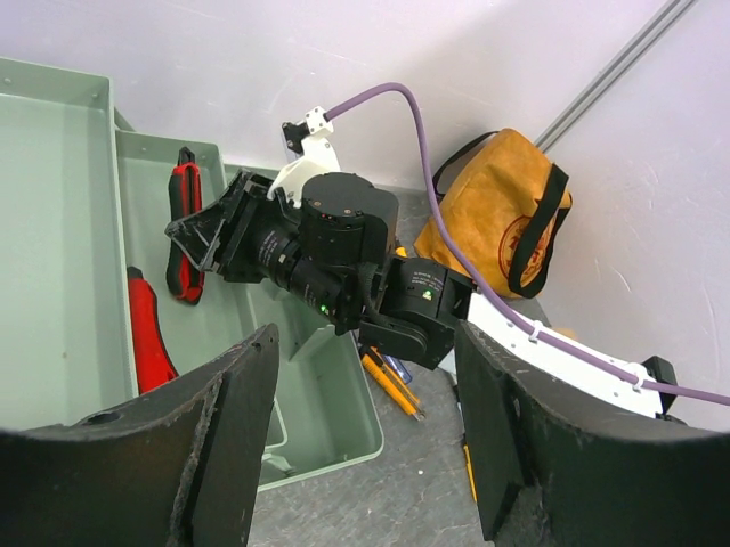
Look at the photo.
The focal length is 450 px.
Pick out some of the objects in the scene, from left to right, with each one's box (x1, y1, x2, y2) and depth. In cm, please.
1. green plastic toolbox: [0, 58, 383, 489], 40.3 cm
2. red and black tool: [127, 267, 179, 394], 39.3 cm
3. orange tool bag: [415, 129, 573, 297], 80.6 cm

